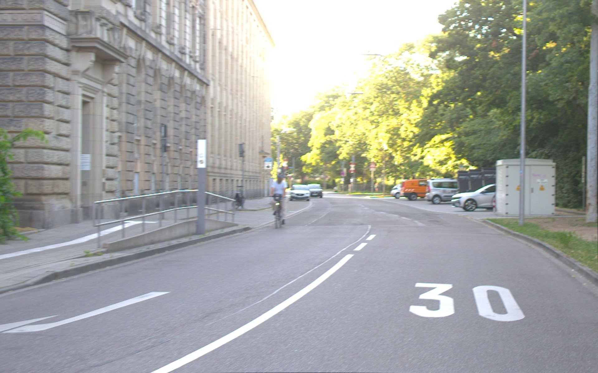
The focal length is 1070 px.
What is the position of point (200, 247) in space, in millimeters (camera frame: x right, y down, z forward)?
(-2117, 1429, 23493)

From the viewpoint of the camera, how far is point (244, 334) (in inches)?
402

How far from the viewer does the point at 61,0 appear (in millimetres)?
24773

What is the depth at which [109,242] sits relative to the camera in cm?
2028

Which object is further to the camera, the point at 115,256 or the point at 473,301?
the point at 115,256

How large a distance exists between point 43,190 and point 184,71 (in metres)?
25.5

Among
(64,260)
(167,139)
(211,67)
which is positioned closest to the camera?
(64,260)

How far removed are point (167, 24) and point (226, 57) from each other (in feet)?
68.4

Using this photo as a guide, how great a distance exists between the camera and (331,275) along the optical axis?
1651 centimetres

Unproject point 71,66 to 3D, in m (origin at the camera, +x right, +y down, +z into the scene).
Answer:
(-5.37, -2.75, 25.44)

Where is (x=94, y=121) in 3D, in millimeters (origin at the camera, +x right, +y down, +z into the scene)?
(-5454, -1646, 28732)

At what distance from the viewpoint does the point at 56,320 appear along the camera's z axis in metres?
11.4

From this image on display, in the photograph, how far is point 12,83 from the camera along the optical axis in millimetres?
24071

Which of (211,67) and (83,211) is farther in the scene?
(211,67)

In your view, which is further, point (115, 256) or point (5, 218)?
point (5, 218)

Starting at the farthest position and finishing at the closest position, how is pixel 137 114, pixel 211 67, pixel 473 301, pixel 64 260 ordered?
1. pixel 211 67
2. pixel 137 114
3. pixel 64 260
4. pixel 473 301

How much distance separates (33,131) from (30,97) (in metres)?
3.12

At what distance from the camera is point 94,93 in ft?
90.6

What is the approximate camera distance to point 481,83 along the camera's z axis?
160 feet

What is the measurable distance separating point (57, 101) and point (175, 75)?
72.8 ft

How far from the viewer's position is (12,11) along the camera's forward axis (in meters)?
24.1

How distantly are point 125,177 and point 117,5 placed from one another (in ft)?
16.4

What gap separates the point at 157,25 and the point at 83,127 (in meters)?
16.7
